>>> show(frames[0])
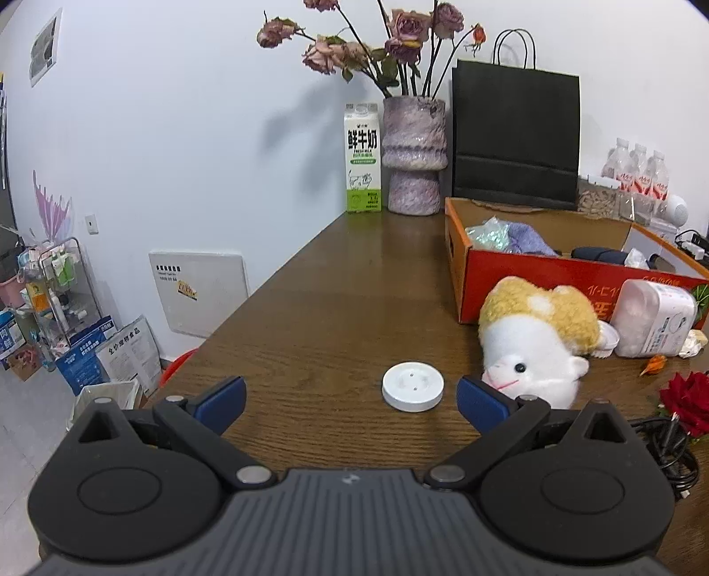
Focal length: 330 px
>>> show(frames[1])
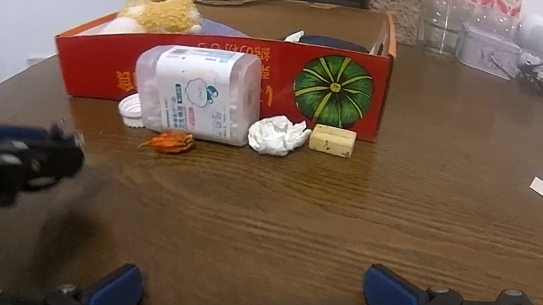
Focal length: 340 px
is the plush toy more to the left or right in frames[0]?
Right
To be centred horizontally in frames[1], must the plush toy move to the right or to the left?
Right
